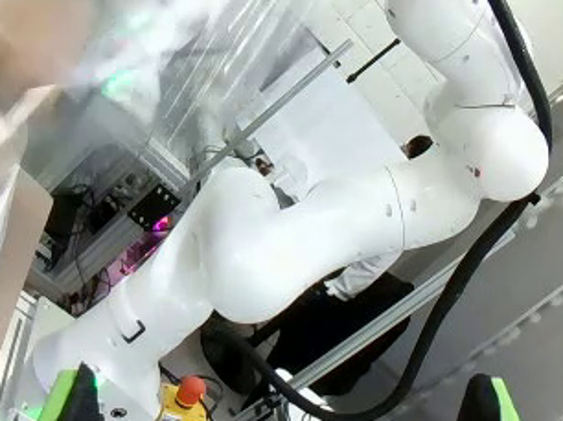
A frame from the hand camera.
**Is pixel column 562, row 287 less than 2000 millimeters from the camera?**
No.

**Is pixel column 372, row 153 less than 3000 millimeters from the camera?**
Yes.

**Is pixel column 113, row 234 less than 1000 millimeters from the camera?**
No.

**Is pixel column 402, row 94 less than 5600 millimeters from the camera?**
Yes.

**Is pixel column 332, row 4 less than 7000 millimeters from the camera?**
Yes.

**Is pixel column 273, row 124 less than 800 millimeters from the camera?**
No.

